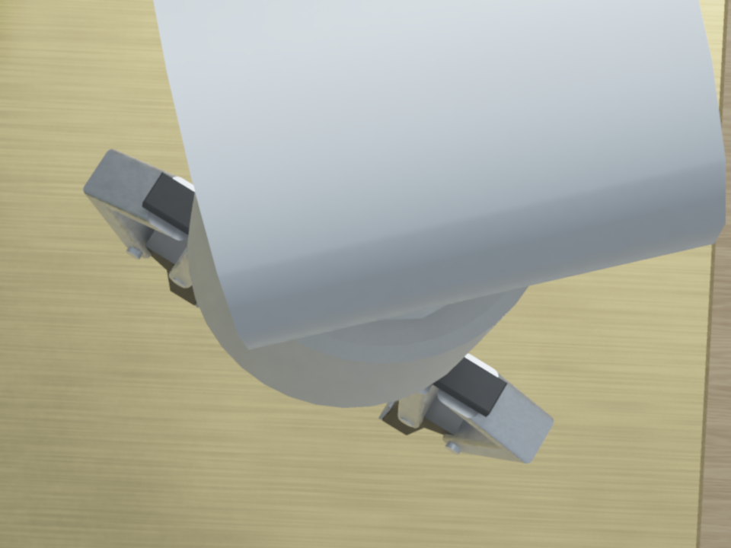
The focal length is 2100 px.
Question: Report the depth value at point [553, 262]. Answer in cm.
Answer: 34.6 cm.

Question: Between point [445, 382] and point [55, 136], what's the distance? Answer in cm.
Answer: 37.7 cm.

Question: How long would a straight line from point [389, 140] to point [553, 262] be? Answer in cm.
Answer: 3.9 cm.

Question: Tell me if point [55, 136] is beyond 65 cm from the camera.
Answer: Yes.

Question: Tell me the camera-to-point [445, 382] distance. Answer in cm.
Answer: 53.9 cm.

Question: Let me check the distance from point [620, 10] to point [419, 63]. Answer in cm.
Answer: 3.2 cm.

